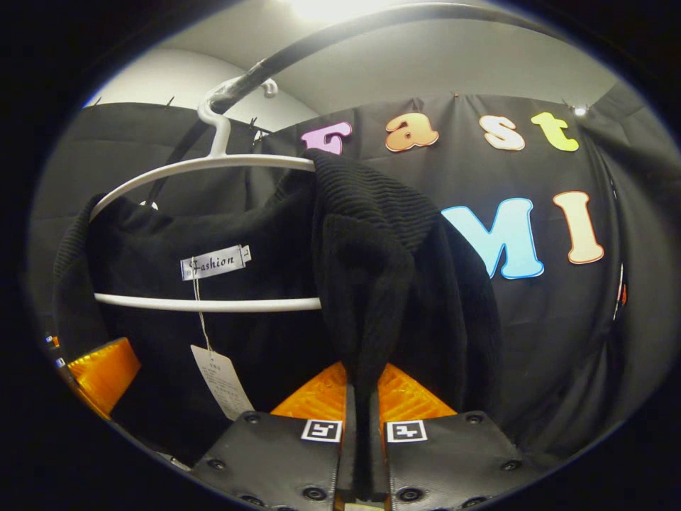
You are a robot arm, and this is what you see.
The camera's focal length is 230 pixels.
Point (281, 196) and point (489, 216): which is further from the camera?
I'd go with point (489, 216).

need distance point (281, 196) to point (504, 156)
Just about 0.897 m.

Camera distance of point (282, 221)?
0.131 m from the camera.

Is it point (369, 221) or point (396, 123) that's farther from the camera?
Point (396, 123), it's more distant.

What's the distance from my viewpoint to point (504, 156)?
0.614 m.

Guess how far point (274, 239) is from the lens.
About 0.132 m from the camera.

